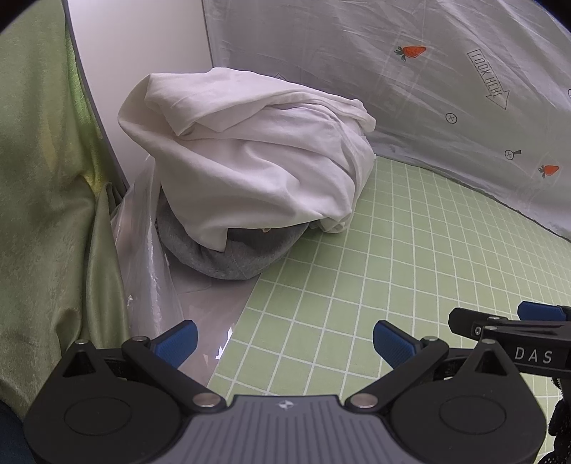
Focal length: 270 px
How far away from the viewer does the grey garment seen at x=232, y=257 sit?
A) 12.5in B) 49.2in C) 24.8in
A)
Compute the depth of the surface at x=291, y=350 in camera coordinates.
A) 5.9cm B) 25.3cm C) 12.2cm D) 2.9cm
B)
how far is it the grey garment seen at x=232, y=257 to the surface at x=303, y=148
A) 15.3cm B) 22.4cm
A)
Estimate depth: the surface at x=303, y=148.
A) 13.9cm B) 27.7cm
B)
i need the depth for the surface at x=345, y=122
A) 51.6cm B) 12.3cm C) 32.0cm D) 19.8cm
C)
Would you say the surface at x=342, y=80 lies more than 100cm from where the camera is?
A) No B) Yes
A)
